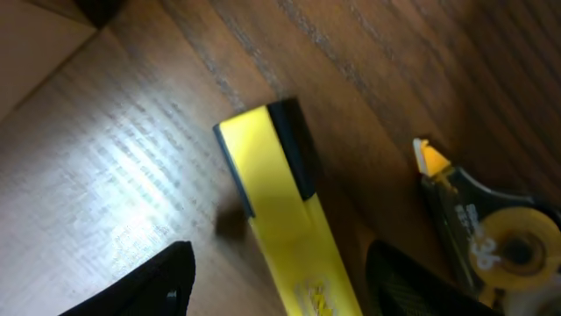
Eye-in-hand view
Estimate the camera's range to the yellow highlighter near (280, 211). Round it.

Around 4 inches.

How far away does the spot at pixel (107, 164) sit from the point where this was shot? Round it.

Around 4 inches.

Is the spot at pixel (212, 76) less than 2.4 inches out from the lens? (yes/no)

No.

